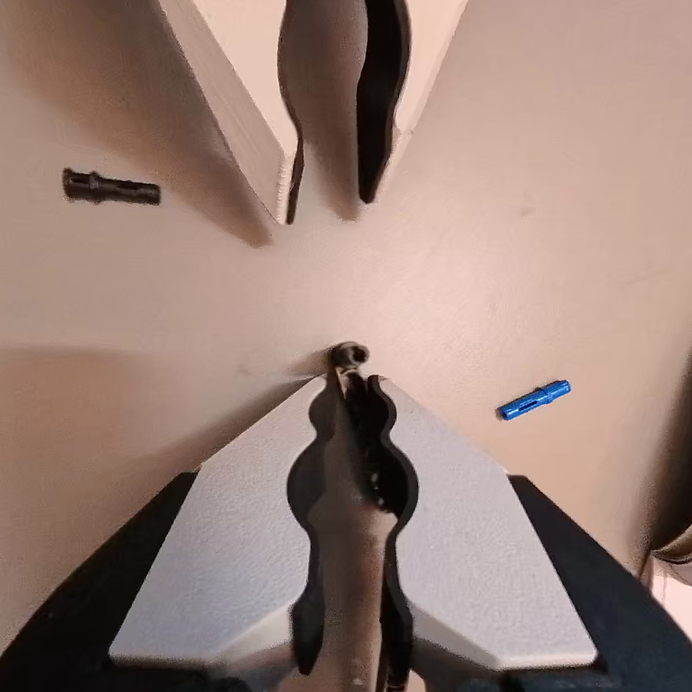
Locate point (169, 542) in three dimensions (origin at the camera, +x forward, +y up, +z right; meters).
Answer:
(0.076, -0.032, -0.029)

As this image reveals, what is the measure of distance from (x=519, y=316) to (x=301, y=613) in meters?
0.127

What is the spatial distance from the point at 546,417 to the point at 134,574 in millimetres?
138

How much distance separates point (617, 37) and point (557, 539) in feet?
0.547

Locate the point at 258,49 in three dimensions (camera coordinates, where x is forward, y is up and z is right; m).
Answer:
(0.101, 0.053, -0.016)

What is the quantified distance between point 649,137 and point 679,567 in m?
0.143

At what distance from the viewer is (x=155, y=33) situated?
0.502 feet

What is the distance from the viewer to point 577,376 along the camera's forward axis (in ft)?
0.548

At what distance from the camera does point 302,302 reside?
156mm

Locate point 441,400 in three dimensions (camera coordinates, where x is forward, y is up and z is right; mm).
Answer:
(160, -19, 31)

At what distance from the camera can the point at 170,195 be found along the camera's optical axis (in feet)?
0.499

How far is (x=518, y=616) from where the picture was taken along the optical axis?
2.48 inches

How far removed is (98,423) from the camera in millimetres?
146

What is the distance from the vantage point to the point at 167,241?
15.1 centimetres

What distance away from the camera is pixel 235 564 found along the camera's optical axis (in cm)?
7.2

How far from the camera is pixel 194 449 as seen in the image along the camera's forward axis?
149 millimetres
